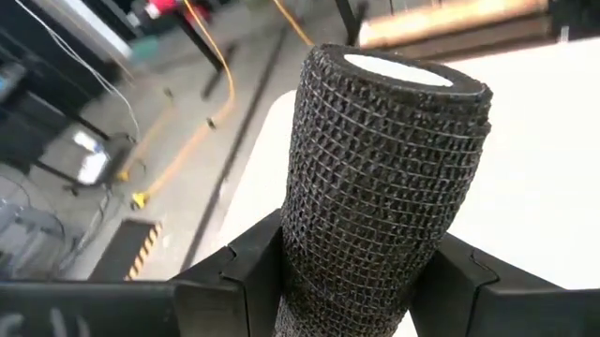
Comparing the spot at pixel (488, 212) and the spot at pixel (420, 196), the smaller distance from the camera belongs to the spot at pixel (420, 196).
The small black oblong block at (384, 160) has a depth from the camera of 6.0 cm.
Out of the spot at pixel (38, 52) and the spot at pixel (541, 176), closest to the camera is the spot at pixel (541, 176).
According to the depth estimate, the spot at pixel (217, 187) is 195.5 cm from the camera.
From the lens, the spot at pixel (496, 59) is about 22.0 cm away.
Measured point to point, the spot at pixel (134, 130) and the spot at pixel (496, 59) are 321.4 cm apart.
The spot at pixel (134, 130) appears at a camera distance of 289.4 cm.
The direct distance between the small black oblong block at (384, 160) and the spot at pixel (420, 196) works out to 1.1 cm.
